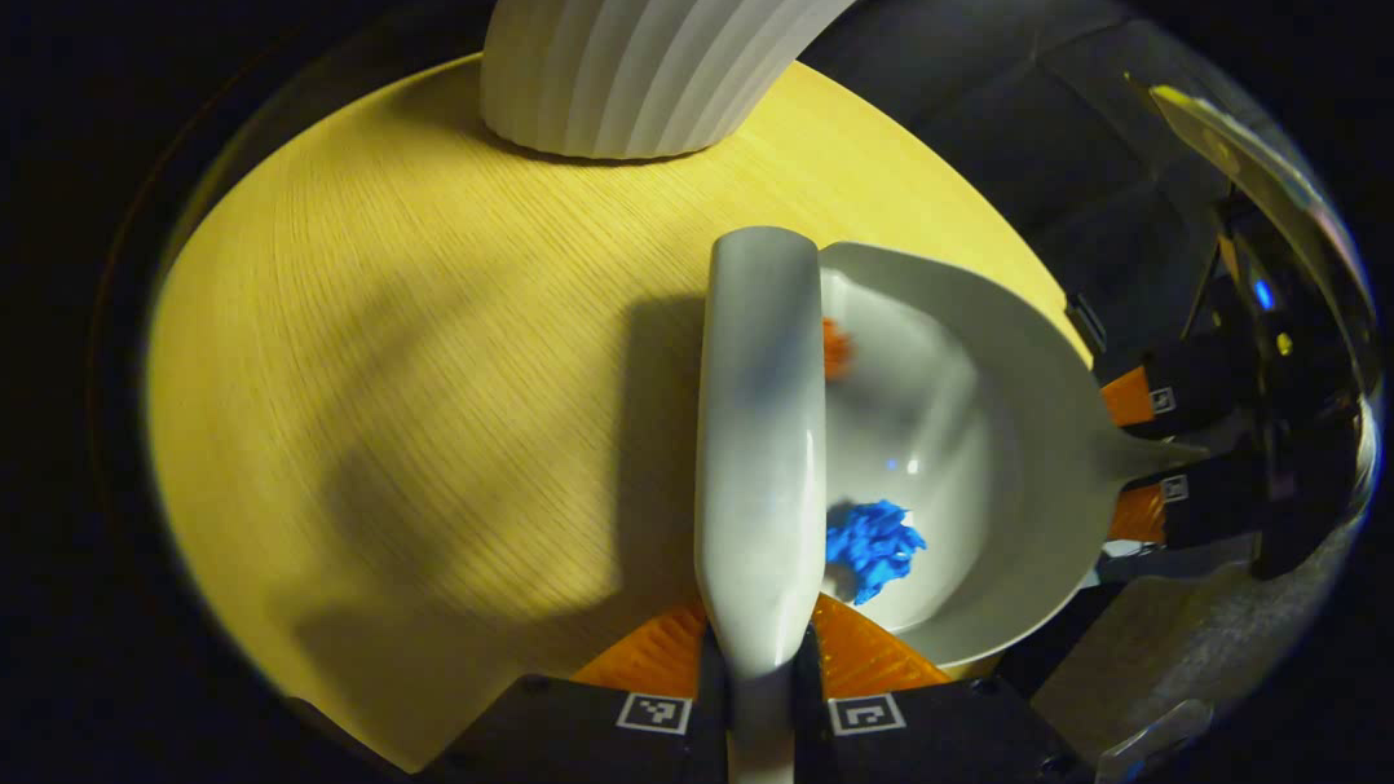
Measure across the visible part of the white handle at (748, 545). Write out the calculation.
Real size ~ 3.1 cm
Opposite edges: (697, 545), (823, 545)
Apparent size = 823 - 697 = 126 px
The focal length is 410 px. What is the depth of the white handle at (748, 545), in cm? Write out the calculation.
Depth = focal length * real size / apparent size = 410 * 3.1 / 126 = 10.1 cm
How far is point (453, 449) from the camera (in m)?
0.132
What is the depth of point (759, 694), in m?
0.083
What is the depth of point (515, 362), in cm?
14.7
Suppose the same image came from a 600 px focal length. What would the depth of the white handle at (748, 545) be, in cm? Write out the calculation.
Depth = focal length * real size / apparent size = 600 * 3.1 / 126 = 14.8 cm
